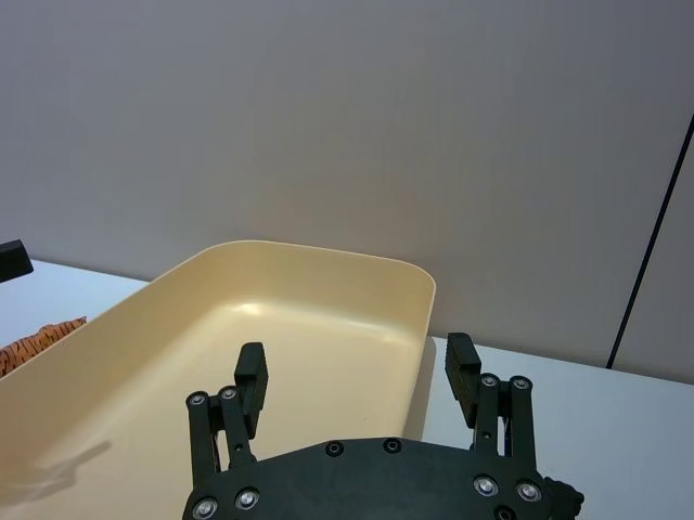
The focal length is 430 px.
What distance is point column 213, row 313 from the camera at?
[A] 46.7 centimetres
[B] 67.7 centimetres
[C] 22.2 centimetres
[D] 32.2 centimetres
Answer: A
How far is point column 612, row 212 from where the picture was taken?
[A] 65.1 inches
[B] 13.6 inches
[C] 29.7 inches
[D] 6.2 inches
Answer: B
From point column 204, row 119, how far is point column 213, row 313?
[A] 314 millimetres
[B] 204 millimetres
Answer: B
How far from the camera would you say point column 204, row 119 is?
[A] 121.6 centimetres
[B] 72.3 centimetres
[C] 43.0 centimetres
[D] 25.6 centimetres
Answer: C
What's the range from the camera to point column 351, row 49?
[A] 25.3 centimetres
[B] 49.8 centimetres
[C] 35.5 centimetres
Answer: C
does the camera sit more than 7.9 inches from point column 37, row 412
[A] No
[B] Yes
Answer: B
